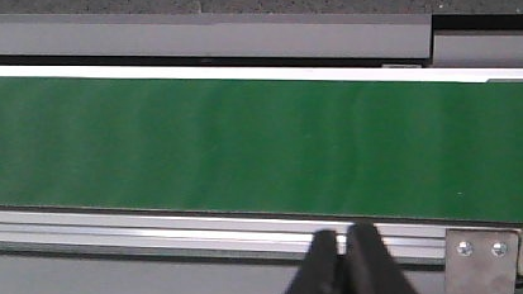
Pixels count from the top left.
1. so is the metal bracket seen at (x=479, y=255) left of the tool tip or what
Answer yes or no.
no
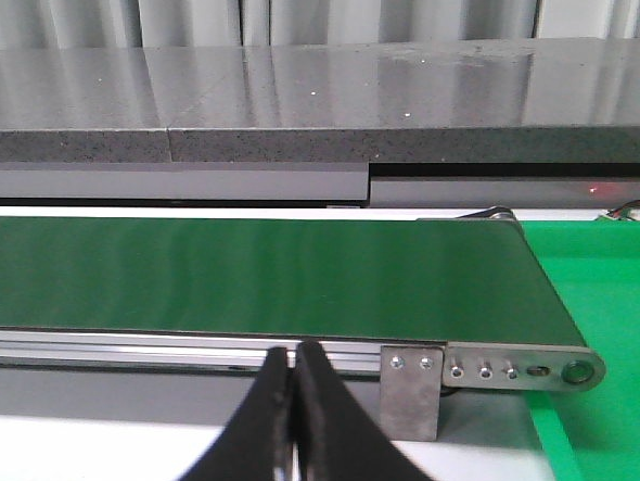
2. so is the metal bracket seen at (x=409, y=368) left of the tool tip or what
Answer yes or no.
no
